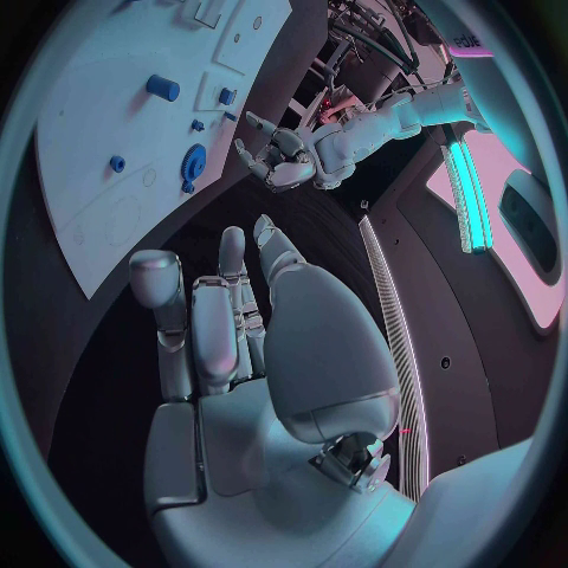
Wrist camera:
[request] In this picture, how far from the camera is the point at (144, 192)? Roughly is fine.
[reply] about 17 centimetres
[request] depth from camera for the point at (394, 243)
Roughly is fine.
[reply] about 191 centimetres
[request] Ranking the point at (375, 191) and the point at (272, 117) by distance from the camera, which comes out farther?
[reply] the point at (375, 191)
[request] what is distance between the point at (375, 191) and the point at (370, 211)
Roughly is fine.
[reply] about 34 centimetres
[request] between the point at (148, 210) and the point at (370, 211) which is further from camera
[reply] the point at (370, 211)
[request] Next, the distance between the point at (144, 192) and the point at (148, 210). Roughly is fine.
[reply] about 3 centimetres
